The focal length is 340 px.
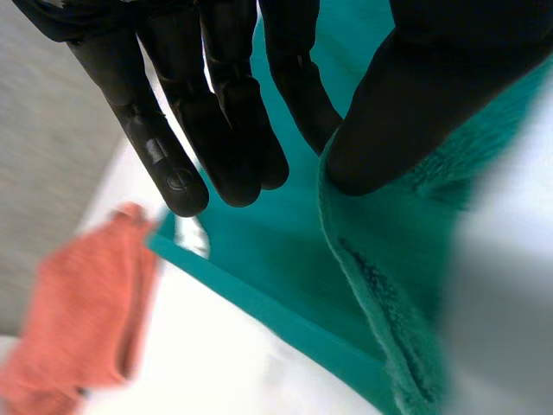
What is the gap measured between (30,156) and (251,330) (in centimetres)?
54.3

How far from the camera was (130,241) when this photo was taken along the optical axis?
377 mm

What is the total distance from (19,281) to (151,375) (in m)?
0.46

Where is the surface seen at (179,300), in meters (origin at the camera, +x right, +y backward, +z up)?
(-0.095, -0.328, -0.087)

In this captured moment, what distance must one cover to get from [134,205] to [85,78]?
32.4 centimetres

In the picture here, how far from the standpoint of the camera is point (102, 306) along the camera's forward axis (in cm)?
36.0

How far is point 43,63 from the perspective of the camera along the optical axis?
1.851 ft

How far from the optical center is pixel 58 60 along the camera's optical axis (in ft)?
1.89

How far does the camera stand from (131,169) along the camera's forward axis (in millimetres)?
566

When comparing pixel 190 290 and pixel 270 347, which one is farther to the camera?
pixel 190 290

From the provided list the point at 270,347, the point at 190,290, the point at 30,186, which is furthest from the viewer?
the point at 30,186

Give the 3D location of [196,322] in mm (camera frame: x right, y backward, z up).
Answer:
(-72, -304, -100)

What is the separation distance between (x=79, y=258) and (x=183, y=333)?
17.3 centimetres

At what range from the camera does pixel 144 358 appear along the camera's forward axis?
0.33 m

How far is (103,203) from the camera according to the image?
60.9cm

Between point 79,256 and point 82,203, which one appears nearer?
point 79,256

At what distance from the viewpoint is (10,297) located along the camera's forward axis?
0.60 meters

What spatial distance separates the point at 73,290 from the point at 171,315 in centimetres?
13.0

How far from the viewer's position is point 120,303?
357 millimetres

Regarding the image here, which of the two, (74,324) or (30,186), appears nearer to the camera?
(74,324)

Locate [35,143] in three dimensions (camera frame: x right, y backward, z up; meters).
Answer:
(-0.416, -0.579, 0.116)

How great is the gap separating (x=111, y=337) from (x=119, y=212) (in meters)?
0.16

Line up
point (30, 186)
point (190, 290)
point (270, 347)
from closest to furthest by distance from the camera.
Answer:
point (270, 347) < point (190, 290) < point (30, 186)
